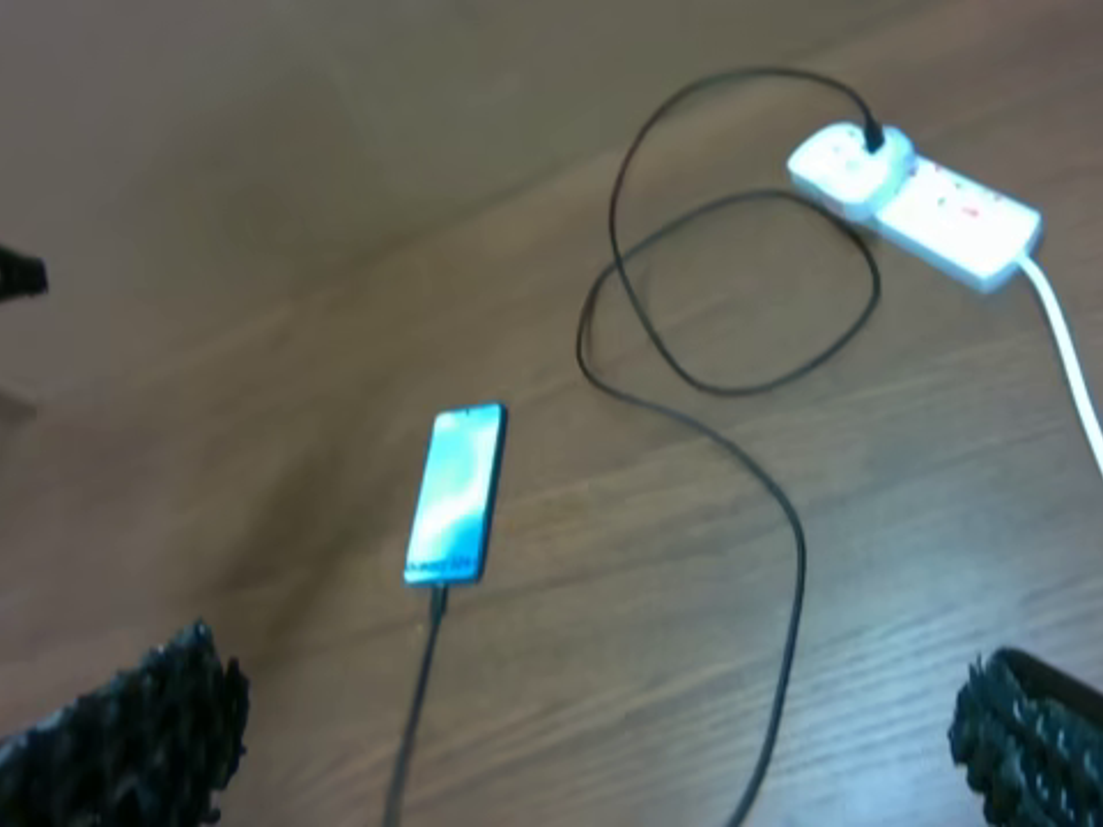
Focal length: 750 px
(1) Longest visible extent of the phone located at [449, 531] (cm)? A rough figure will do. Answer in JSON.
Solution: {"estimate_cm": 16}
